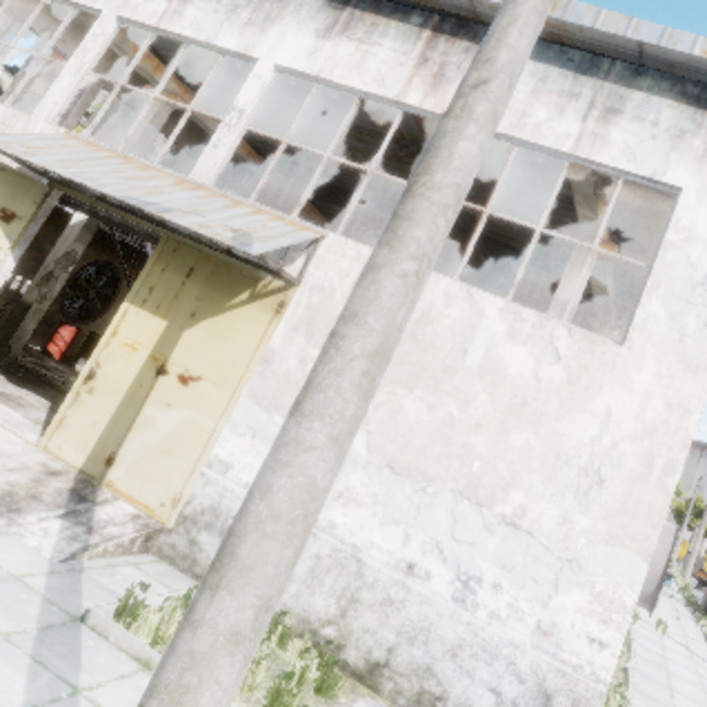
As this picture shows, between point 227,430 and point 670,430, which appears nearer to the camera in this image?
point 670,430

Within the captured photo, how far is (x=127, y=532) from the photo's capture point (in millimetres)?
11367

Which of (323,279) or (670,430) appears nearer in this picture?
(670,430)

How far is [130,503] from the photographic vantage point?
479 inches

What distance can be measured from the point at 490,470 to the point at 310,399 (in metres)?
6.46

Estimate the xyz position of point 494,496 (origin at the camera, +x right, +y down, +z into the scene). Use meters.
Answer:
(2.00, 1.91, 10.14)

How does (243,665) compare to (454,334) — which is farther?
(454,334)

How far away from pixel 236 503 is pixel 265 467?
24.4 feet

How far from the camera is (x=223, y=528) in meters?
11.5

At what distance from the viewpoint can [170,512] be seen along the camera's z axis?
468 inches

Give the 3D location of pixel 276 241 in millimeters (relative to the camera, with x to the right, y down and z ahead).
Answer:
(-1113, -1760, 11069)

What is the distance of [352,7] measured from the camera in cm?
1278

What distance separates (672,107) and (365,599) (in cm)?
853

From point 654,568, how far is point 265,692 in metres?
10.7

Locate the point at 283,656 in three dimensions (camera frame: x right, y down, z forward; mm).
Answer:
(-749, 3690, 10192)

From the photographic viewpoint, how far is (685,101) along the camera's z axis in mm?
10100

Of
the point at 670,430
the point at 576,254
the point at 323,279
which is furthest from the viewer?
the point at 576,254

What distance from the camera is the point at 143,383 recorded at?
1255 centimetres

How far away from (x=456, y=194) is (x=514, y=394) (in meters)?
6.36

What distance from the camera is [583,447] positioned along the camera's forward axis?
9.80 m

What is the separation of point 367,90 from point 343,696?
9.10 metres

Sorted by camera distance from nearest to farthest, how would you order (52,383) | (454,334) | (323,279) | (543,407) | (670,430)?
(670,430) < (543,407) < (454,334) < (323,279) < (52,383)

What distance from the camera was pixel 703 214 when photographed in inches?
382
